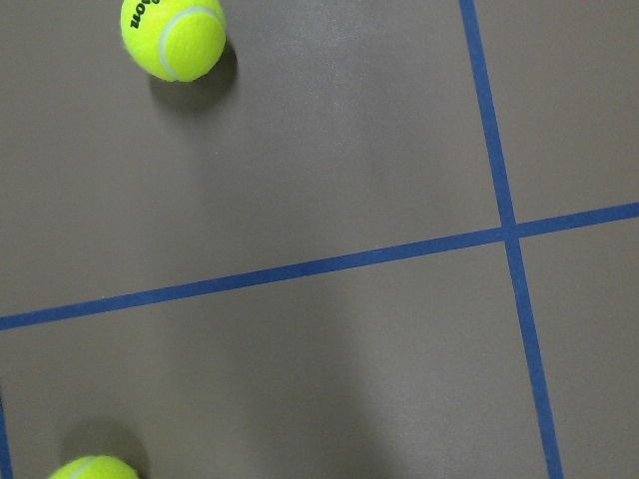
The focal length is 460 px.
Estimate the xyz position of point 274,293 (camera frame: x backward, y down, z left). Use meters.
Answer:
(-0.341, 0.041, 0.034)

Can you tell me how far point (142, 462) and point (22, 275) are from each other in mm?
171

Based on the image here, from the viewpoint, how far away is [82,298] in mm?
353

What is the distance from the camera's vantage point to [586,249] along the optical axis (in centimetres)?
32.2

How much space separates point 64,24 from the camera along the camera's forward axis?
35.7 centimetres

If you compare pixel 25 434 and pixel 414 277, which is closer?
pixel 414 277

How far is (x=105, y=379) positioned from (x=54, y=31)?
0.273m

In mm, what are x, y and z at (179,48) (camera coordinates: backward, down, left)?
(-294, -121, 90)

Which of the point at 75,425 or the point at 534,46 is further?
the point at 75,425

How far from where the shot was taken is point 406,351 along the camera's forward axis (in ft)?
1.090

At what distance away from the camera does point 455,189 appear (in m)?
0.330

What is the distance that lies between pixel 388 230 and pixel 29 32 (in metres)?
0.320

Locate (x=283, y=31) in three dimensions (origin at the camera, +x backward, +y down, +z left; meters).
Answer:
(-0.341, -0.153, 0.027)

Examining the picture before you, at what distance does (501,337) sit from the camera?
326 mm

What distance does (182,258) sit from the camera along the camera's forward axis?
13.66 inches

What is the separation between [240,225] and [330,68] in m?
0.134

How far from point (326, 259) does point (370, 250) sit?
33mm

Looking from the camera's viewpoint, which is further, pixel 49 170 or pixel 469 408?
pixel 49 170

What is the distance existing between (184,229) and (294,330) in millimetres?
112

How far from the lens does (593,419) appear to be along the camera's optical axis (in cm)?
32.0

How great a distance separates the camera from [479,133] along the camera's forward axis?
1.079ft
